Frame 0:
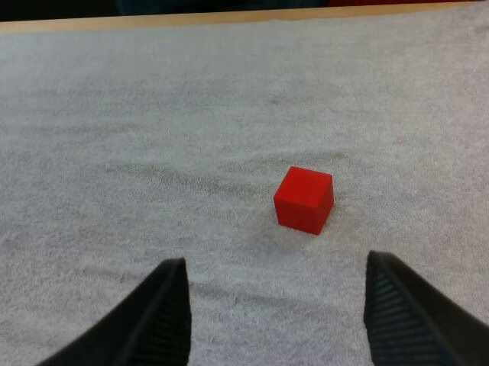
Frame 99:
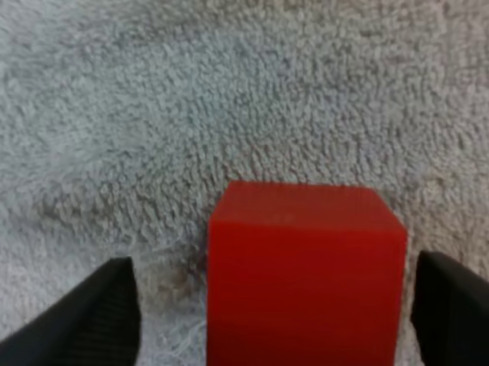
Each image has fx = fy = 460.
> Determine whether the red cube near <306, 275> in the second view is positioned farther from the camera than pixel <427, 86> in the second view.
nope
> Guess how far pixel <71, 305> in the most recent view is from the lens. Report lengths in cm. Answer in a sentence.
The image puts pixel <71, 305> in the most recent view at a depth of 8.5 cm.
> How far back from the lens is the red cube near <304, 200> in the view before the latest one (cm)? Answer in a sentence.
Looking through the camera, the red cube near <304, 200> in the view before the latest one is about 39.1 cm away.
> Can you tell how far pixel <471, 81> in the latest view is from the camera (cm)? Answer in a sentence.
Pixel <471, 81> in the latest view appears at a camera distance of 12.6 cm.
